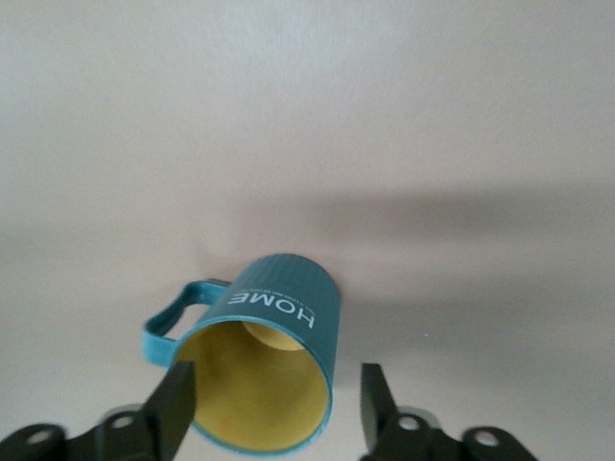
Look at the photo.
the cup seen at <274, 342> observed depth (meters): 0.285
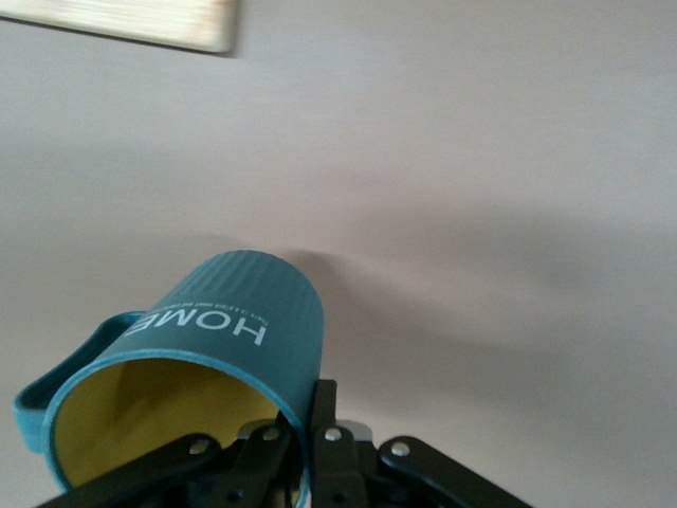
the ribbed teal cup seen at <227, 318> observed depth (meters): 0.125
